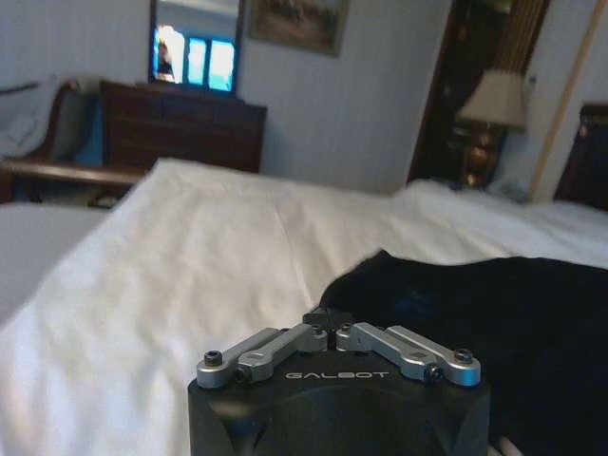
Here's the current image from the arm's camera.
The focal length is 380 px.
Could you check if the white bedding located at (191, 247) is closer to the camera than 0.5 m? no
What's the length of the vector from the white bedding located at (191, 247) to the spot at pixel (571, 46) in m? 2.46 m
For this image, determine the depth of the spot at pixel (281, 127). Use m. 3.33 m
Which one is less deep in the scene, the spot at pixel (571, 46) or the spot at pixel (71, 377)? the spot at pixel (71, 377)
how far is it the spot at pixel (281, 127) to the spot at pixel (130, 58)
Use m. 1.30 m
The spot at pixel (130, 58) or the spot at pixel (413, 52): which one is nearer the camera? the spot at pixel (130, 58)
Q: distance between the spot at pixel (192, 84) and the spot at pixel (265, 112) in m? 0.72 m
From the spot at pixel (71, 377), how far is the spot at pixel (413, 52) in m? 3.67 m
